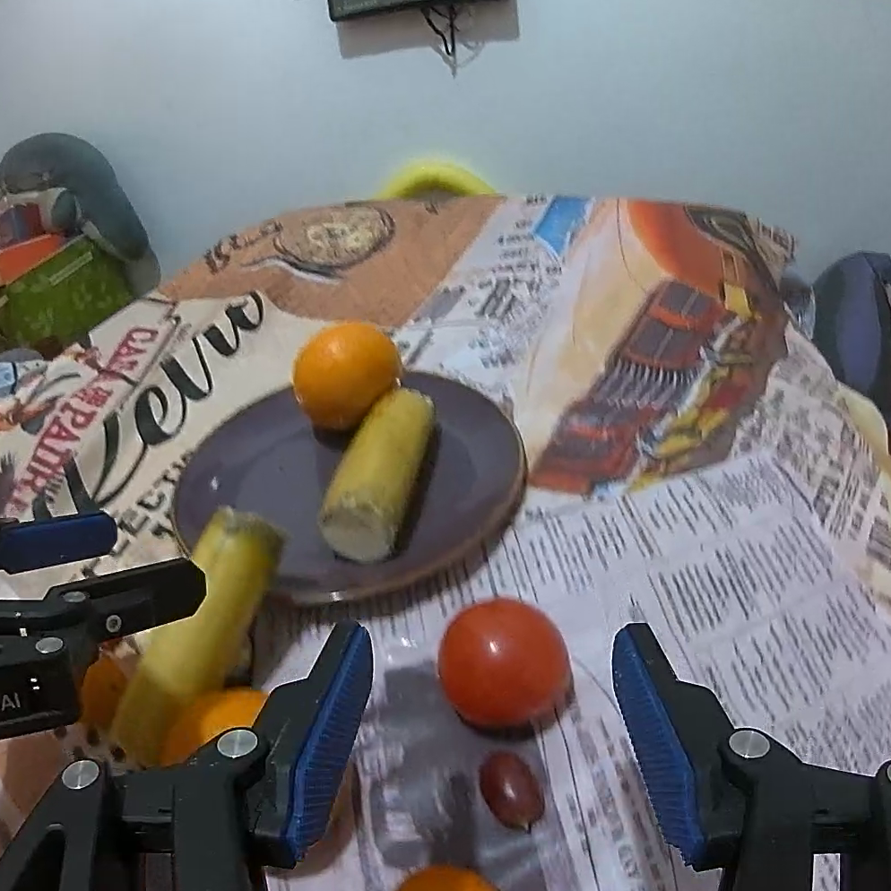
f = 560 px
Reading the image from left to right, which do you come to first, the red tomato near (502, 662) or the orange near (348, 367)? the orange
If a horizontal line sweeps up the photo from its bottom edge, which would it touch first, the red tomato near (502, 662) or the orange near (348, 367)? the red tomato
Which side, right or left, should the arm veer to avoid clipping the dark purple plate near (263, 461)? right
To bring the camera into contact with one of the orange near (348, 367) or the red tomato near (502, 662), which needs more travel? the orange
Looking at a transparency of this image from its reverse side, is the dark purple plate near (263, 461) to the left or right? right
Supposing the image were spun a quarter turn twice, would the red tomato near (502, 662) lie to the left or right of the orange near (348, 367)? left
